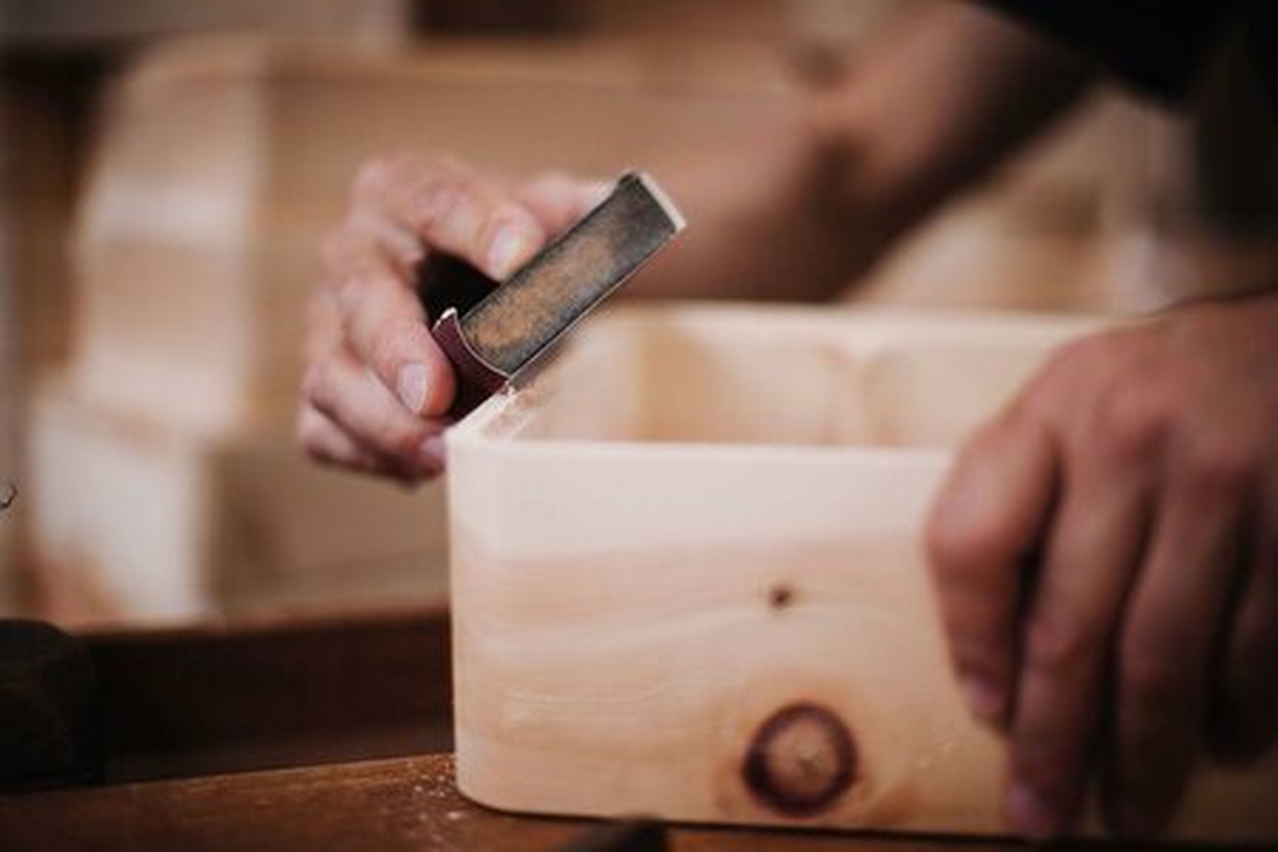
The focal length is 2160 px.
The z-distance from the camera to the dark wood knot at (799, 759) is 461mm.
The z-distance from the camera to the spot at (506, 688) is 465mm.
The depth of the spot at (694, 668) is 460mm.
